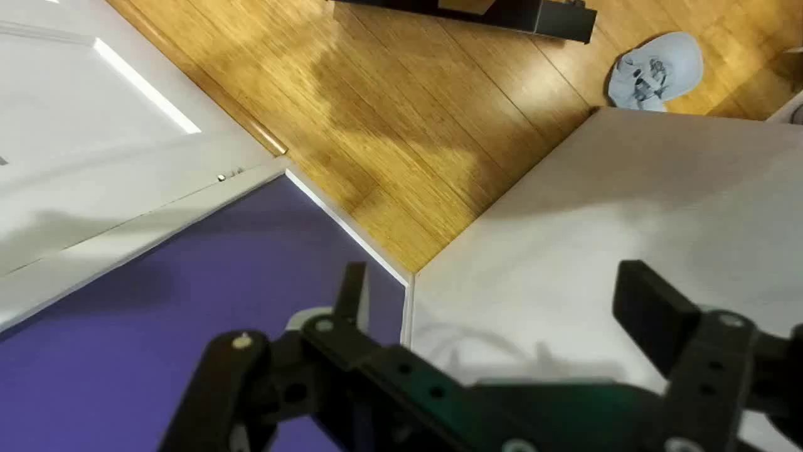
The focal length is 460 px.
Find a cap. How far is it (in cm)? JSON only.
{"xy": [659, 72], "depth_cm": 86.8}
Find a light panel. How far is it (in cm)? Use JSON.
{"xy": [565, 264], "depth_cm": 64.5}
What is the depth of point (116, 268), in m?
0.507
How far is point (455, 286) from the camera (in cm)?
88.6
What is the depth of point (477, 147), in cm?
98.6
